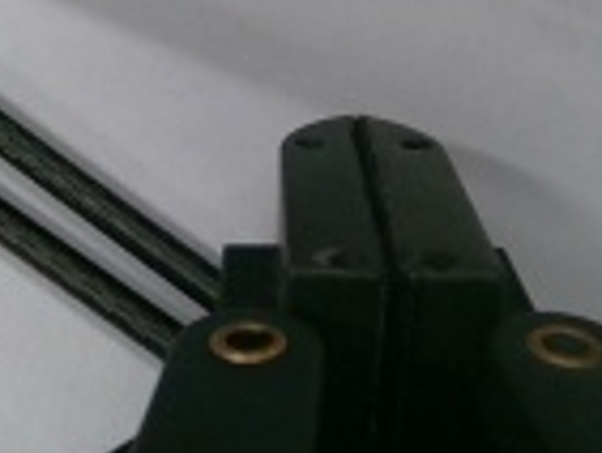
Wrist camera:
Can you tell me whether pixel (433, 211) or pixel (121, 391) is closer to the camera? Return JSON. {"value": "pixel (433, 211)"}
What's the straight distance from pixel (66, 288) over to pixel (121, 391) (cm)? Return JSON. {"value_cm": 1.5}
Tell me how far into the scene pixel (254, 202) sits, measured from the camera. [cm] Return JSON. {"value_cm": 11.7}
